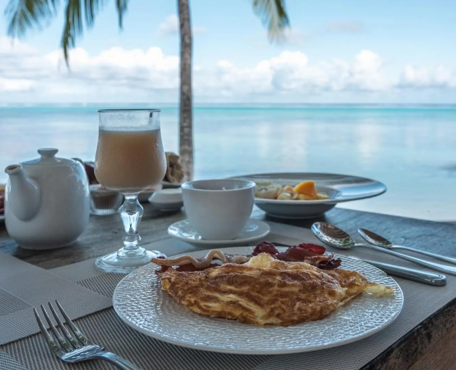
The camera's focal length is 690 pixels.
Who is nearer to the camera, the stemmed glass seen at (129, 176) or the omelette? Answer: The omelette
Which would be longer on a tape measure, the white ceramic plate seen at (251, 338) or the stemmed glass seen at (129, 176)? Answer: The white ceramic plate
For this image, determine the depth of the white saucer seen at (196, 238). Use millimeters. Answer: 872 mm
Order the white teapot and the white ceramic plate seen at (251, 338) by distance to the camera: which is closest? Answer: The white ceramic plate
